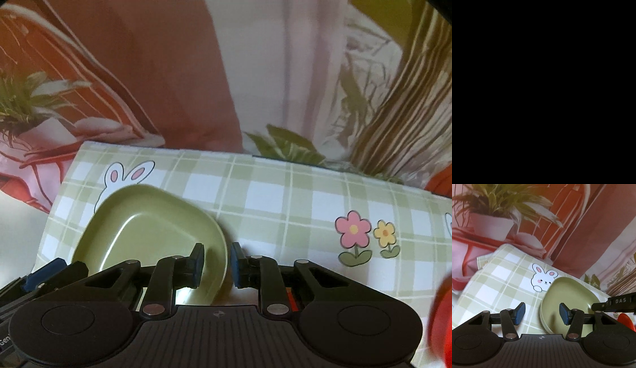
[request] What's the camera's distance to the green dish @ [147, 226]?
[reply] 18.6 centimeters
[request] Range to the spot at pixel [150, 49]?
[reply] 13.8 centimeters
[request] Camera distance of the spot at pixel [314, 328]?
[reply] 4.5 centimeters
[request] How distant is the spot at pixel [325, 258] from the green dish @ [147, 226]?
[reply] 16.6 centimeters
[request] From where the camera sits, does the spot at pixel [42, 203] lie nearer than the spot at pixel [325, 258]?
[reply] no
